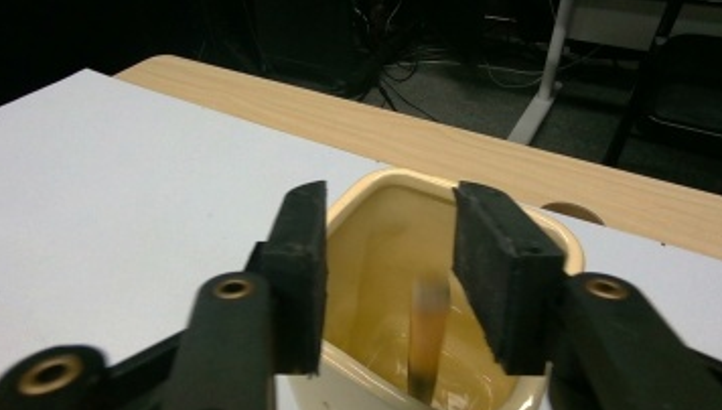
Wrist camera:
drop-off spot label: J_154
Which is at less depth: the spot at pixel (x=658, y=210) or the cup @ (x=453, y=394)? The cup @ (x=453, y=394)
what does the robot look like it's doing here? it seems to be putting a small stick-like object into a yellowish container or taking it out.
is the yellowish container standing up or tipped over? standing upright
Can you tell how far the spot at pixel (x=437, y=45) is from the camera? 193.1 centimeters
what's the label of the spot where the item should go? it should go to the spot labelled J_154.
Determine the distance from the spot at pixel (x=625, y=21) to the cup @ (x=453, y=394). 147.9 centimeters
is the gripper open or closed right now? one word open
